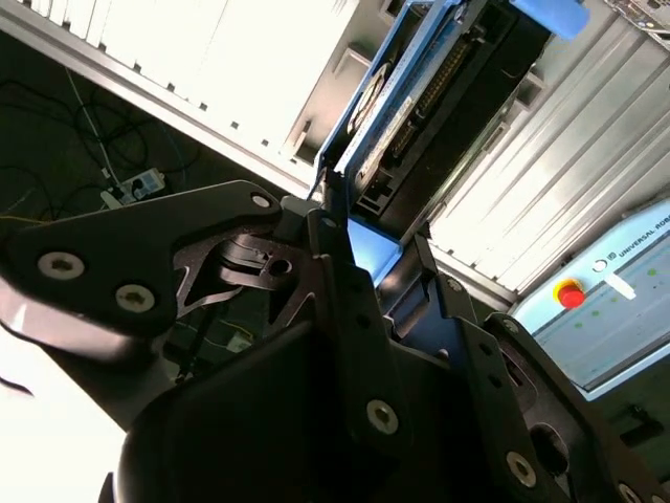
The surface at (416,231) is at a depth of 6 in.
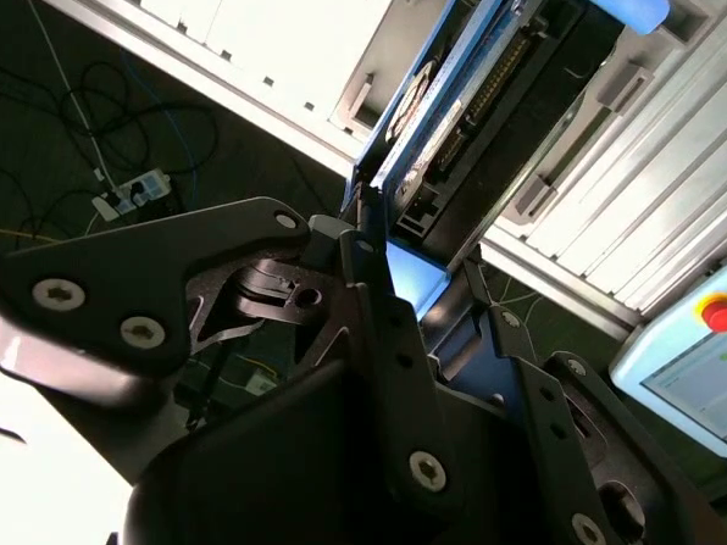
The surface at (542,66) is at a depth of 5 in.
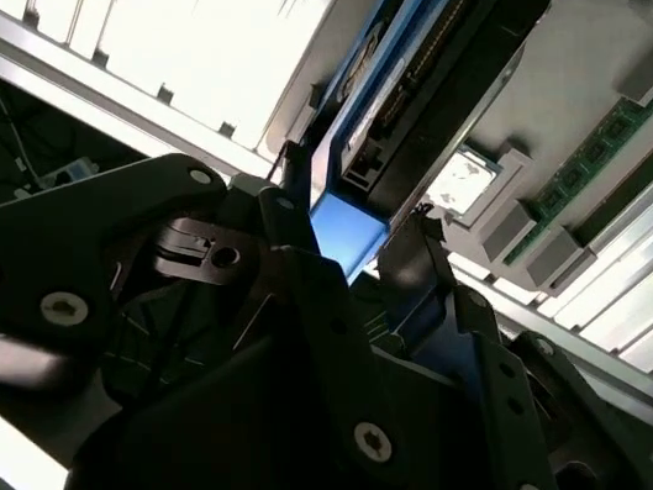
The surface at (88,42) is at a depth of 10 in.
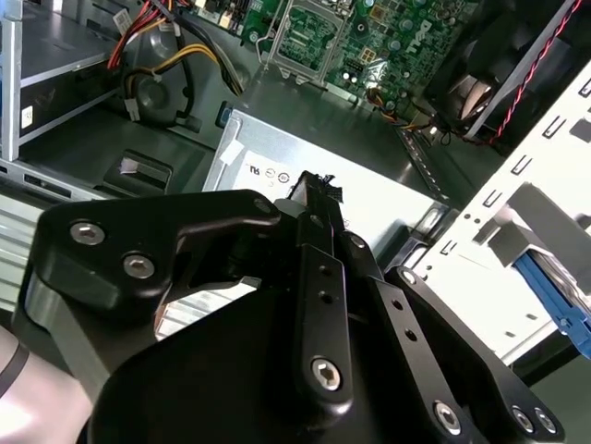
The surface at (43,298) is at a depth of 3 in.
